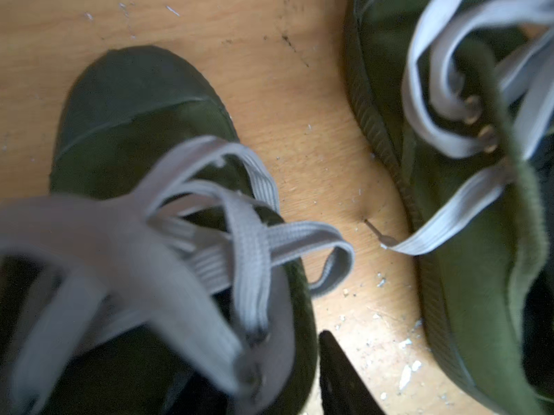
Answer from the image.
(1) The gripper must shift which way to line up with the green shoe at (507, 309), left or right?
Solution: right
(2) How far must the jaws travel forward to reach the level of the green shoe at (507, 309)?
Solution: ~12 mm
